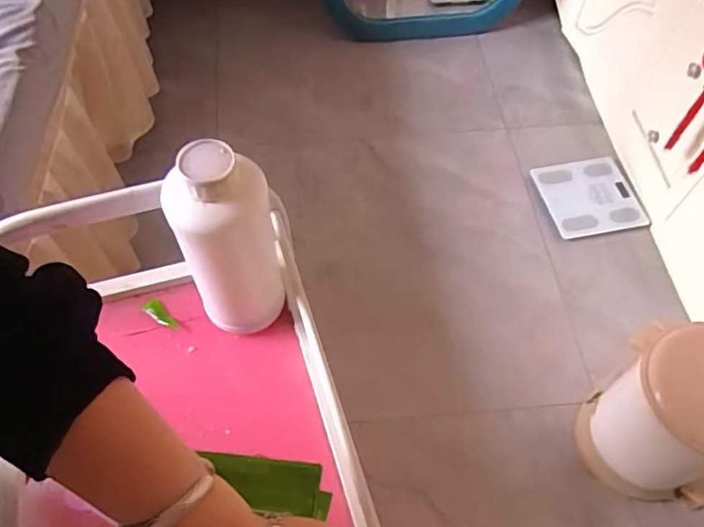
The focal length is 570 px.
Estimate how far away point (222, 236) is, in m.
0.50
